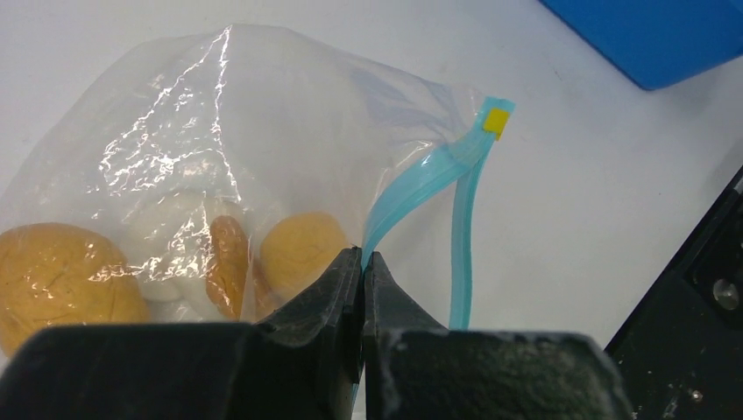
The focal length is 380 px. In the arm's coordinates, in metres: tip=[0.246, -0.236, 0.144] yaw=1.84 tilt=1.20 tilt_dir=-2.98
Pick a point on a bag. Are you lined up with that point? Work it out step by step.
Bag: pixel (249, 150)
Where the gripper would land if lowered straight down: (326, 289)
Offset right in the picture: about -0.062 m
Offset up in the picture: about 0.100 m
Picture right, in the arm's axes = (cos(yaw), sin(yaw)) = (cos(1.84), sin(1.84)) = (-0.266, 0.964)
Picture up, in the arm's axes = (-sin(yaw), cos(yaw)) = (-0.964, -0.266)
Move = offset right * picture right + offset up * picture up = -0.062 * (-0.266, 0.964) + 0.100 * (-0.964, -0.266) = (-0.080, -0.086) m
Target = tip + move = (0.246, -0.236) + (-0.080, -0.086) = (0.166, -0.322) m
Length of the move = sqrt((-0.080)^2 + (-0.086)^2) = 0.117 m
Lined up (within 0.02 m)? 0.117 >= 0.02, so no
